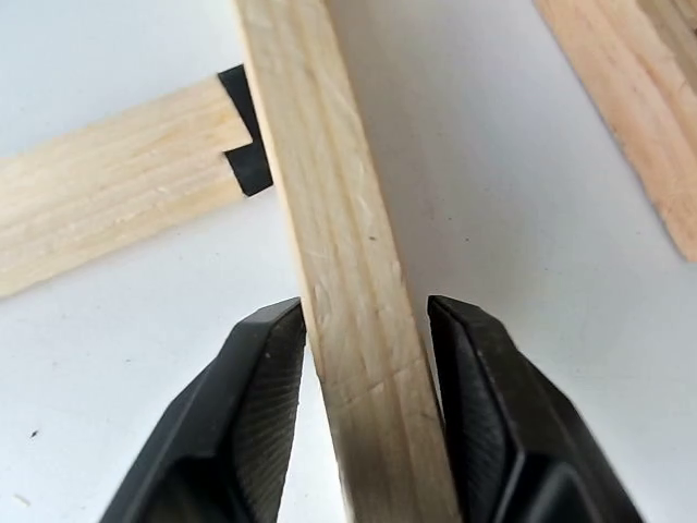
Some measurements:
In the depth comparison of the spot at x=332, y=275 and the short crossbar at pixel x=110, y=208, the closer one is the spot at x=332, y=275.
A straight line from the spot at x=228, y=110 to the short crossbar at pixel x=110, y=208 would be 1.9 in long.
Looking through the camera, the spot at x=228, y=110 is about 4.1 in away.
